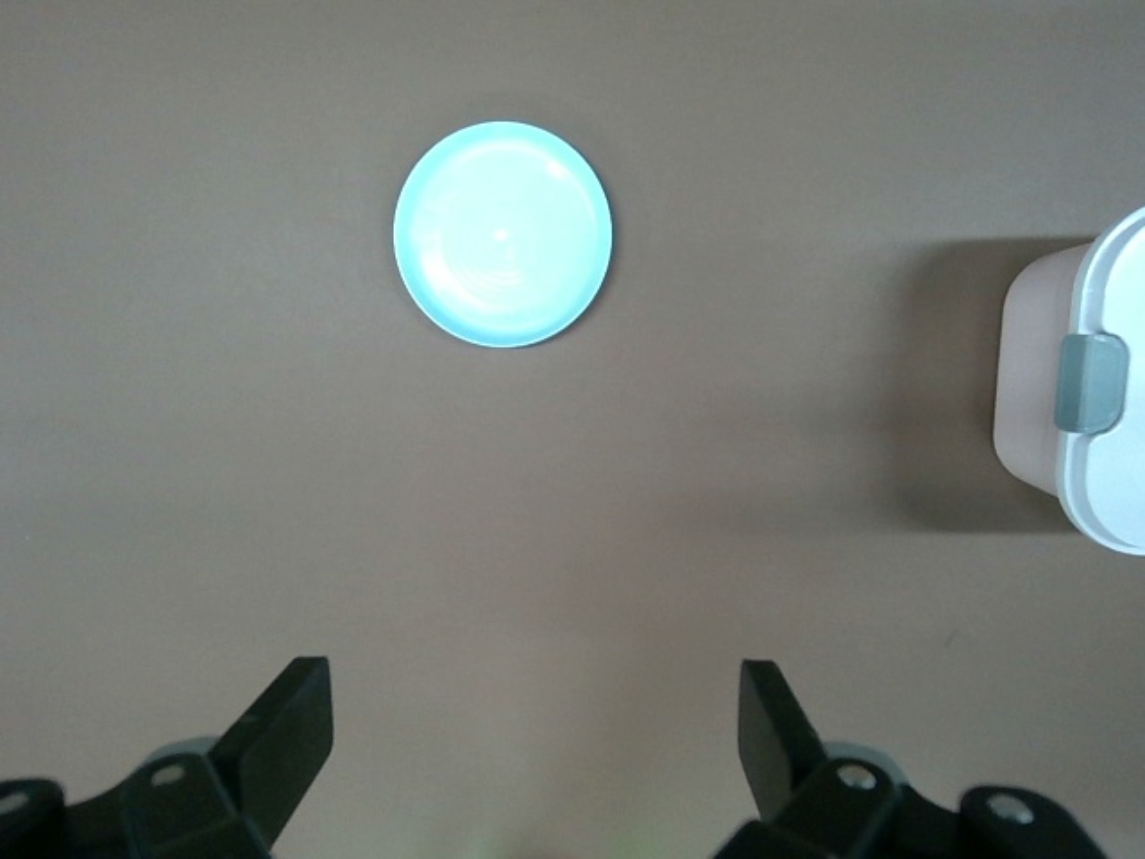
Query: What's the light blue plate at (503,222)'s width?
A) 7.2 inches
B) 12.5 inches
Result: A) 7.2 inches
